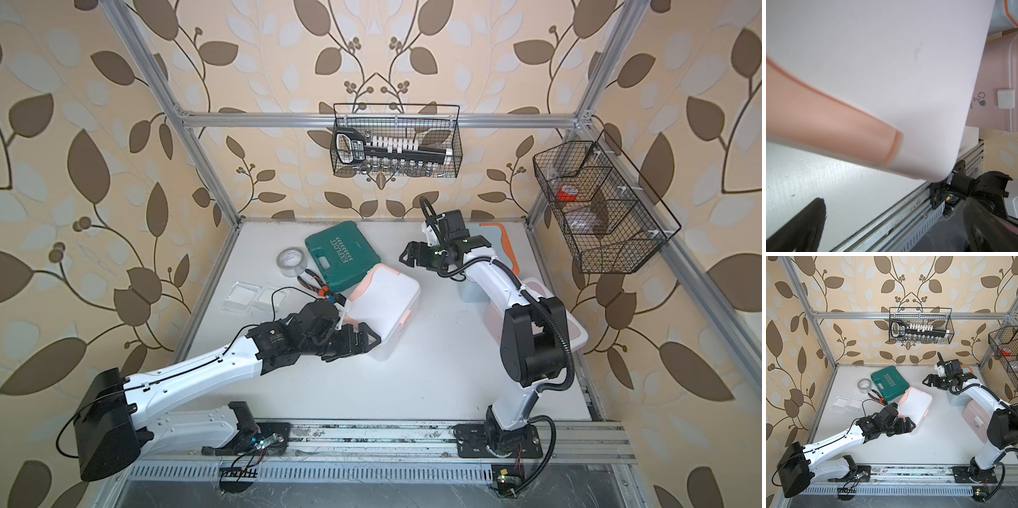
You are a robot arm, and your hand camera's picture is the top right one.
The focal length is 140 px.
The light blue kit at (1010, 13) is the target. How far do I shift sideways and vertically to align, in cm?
right by 20.8 centimetres and up by 14.3 centimetres

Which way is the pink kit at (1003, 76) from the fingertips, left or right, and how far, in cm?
right by 24.5 centimetres

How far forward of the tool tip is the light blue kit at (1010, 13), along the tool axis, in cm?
24.8 centimetres

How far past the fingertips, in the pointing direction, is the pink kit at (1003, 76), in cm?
26.4 centimetres

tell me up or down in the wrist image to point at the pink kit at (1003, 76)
up

